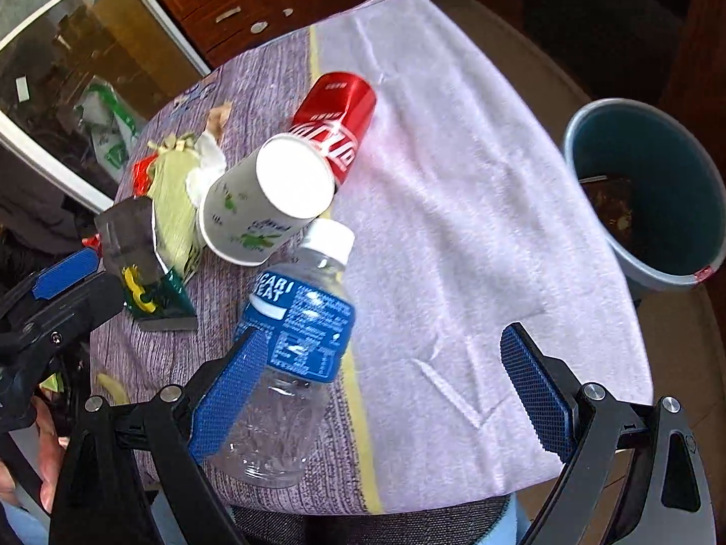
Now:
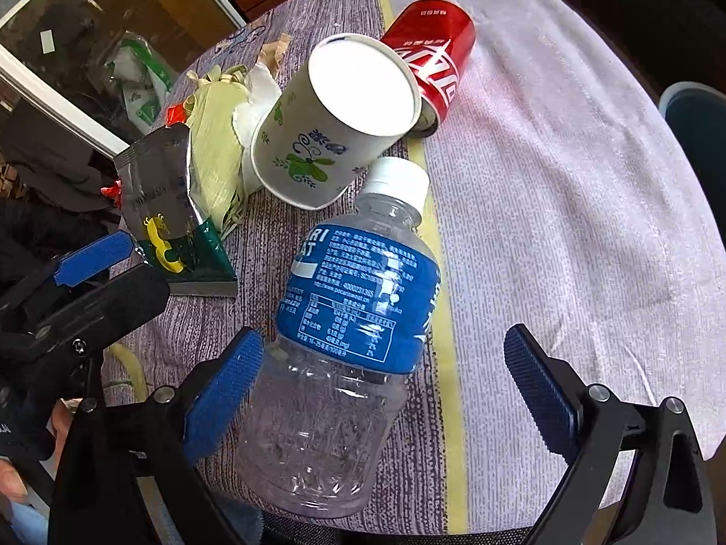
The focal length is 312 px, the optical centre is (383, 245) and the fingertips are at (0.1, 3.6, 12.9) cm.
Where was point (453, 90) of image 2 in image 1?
[351, 154]
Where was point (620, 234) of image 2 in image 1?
[489, 261]
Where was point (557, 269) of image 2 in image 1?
[432, 296]
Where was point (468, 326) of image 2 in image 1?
[363, 343]
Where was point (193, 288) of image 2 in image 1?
[165, 324]
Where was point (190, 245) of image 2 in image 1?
[159, 289]
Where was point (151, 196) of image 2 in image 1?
[126, 250]
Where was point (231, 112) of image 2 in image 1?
[185, 178]
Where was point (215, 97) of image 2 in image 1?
[172, 165]
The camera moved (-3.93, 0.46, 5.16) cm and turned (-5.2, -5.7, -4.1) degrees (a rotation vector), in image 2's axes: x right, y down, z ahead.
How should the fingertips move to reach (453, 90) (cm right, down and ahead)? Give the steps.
Same point in image 1: (351, 154)
Lens distortion: too large to triangulate
Estimated depth ≈ 16.8 cm
Right of the camera ≈ 4.2 cm
Down from the camera ≈ -9.3 cm
From the fingertips = (right, down, depth) − fingertips = (4.2, -9.3, 16.8) − (0.1, 3.6, 12.9) = (4.1, -12.9, 3.9) cm
Would closing now pinch that exact spot? no
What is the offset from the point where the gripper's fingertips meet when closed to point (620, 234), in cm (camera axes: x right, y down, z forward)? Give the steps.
Same point in image 1: (489, 261)
Lens distortion: too large to triangulate
Estimated depth ≈ 13.0 cm
Right of the camera ≈ 12.6 cm
Down from the camera ≈ -0.6 cm
From the fingertips = (right, down, depth) − fingertips = (12.6, -0.6, 13.0) − (0.1, 3.6, 12.9) = (12.5, -4.2, 0.1) cm
Would closing now pinch that exact spot? no
